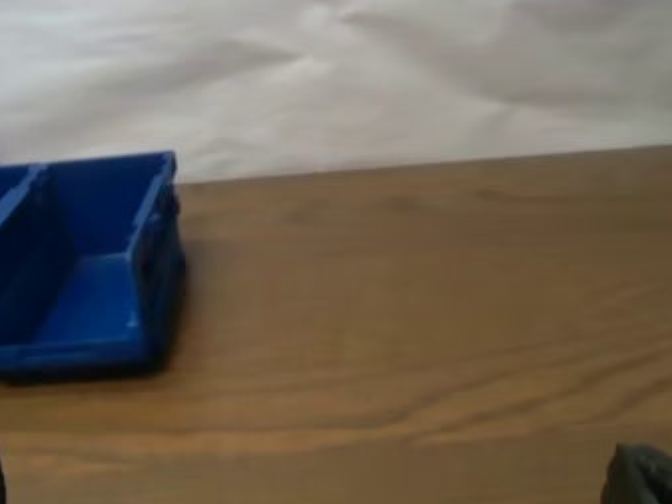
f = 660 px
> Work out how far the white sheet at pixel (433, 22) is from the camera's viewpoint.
21.8 inches.
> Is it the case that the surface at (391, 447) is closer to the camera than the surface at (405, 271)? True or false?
True.
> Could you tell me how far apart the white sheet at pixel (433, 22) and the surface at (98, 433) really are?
16.3 inches.
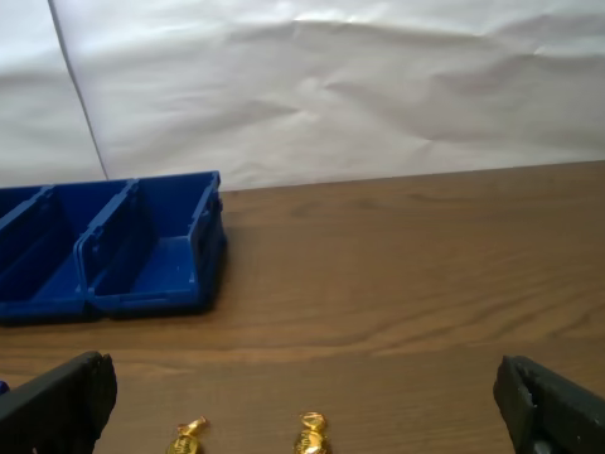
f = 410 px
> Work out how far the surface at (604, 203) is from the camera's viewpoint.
20.1 inches.
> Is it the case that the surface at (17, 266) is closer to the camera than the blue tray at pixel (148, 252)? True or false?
True.
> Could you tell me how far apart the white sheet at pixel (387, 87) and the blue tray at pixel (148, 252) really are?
14.5 inches.
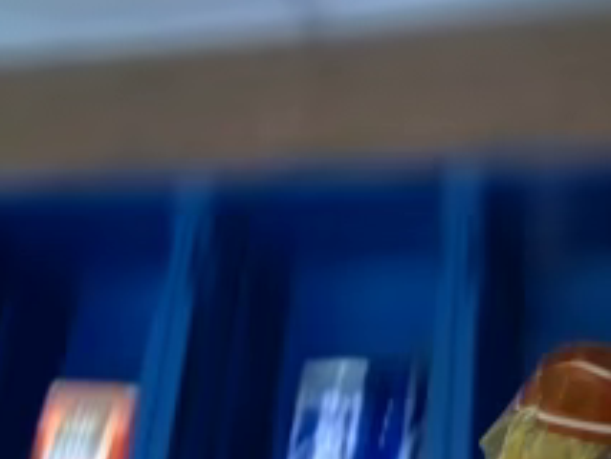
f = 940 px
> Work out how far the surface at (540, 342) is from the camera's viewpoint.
14.3 inches.
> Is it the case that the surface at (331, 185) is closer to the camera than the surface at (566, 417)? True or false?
False.
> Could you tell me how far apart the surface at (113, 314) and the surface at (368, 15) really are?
6.9 inches.
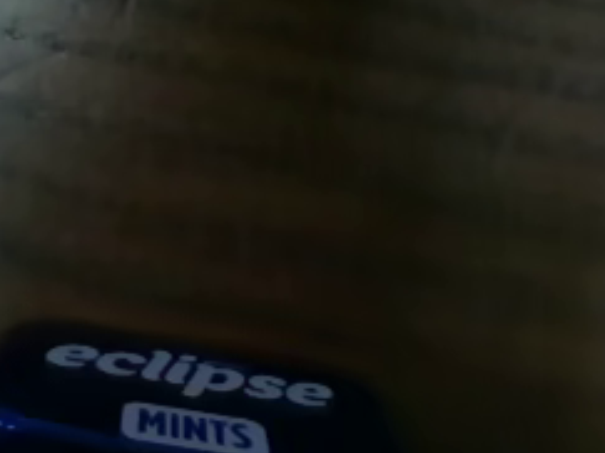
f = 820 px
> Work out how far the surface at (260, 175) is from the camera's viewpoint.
3.3 inches.
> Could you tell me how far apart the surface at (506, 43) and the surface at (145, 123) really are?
1.4 inches.
